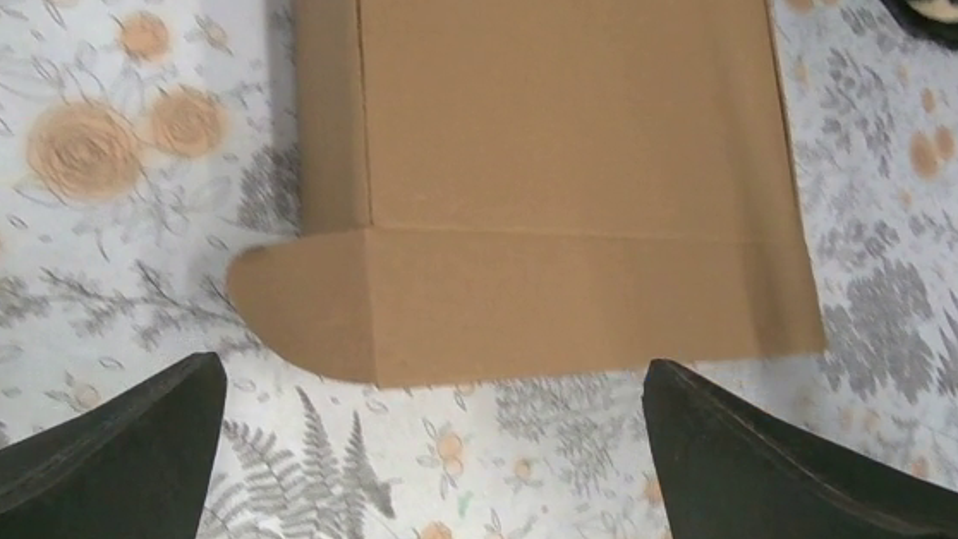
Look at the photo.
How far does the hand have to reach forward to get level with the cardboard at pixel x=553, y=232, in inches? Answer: 5.2 inches
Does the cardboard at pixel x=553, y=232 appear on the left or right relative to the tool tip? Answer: Right
